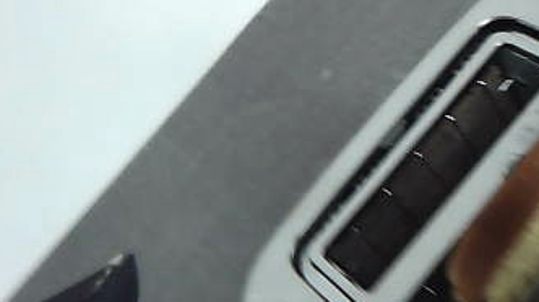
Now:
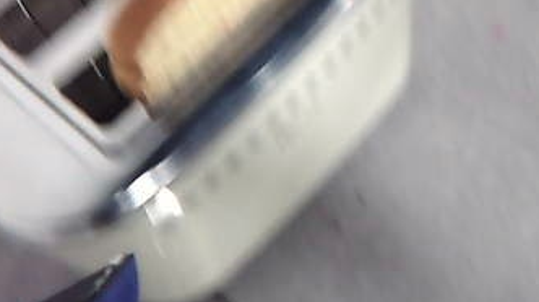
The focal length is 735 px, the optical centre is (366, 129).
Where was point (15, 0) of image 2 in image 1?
[352, 228]
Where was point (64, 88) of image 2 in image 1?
out of view
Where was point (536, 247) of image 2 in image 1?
out of view
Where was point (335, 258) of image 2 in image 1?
out of view
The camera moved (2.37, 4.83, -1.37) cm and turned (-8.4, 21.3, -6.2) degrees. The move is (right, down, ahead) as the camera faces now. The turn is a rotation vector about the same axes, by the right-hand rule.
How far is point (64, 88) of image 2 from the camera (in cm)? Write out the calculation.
Same point in image 1: out of view, so can't triangulate
Depth ≈ 32.7 cm
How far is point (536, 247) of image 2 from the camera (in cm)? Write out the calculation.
Same point in image 1: out of view, so can't triangulate
Depth ≈ 46.7 cm
